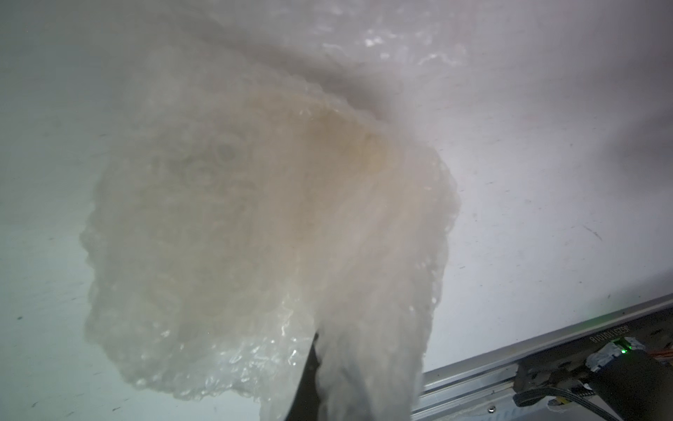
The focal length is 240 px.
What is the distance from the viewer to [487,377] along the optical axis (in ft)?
0.82

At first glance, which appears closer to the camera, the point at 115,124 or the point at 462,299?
the point at 115,124

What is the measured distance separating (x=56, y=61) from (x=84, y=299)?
11.3cm

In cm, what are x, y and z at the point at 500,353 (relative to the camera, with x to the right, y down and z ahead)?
(16.9, 13.8, 23.7)

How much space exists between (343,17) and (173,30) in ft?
0.22

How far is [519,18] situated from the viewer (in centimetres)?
11.1

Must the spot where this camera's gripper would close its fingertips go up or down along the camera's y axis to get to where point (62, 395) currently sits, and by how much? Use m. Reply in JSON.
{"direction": "down", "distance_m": 0.067}

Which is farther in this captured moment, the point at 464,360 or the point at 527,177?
the point at 464,360

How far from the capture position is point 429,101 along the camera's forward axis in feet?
0.39

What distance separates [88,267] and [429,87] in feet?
0.65

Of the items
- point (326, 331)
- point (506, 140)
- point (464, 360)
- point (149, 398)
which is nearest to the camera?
point (326, 331)

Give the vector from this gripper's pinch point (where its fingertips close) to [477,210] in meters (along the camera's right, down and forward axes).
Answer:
(0.094, -0.049, 0.058)

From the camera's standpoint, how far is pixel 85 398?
163 mm

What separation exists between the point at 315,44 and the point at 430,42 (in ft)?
0.18

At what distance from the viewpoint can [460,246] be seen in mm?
164

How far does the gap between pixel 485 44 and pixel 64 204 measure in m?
0.21

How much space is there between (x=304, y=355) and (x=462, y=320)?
0.14m

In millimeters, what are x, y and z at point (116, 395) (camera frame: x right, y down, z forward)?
(-154, 125, 167)

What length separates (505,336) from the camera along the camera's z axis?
224 millimetres

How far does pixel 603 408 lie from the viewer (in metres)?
0.25

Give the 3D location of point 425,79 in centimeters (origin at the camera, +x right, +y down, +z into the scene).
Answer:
(4.5, -5.9, 11.5)

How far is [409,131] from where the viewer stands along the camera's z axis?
12.4 centimetres

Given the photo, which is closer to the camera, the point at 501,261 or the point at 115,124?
the point at 115,124

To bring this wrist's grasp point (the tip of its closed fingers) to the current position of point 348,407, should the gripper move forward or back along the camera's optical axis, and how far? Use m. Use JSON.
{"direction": "back", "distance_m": 0.036}

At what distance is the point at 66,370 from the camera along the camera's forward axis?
0.15 m

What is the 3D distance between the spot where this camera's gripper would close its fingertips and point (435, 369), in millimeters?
191

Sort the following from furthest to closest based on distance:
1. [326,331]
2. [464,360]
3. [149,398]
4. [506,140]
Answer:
1. [464,360]
2. [149,398]
3. [506,140]
4. [326,331]
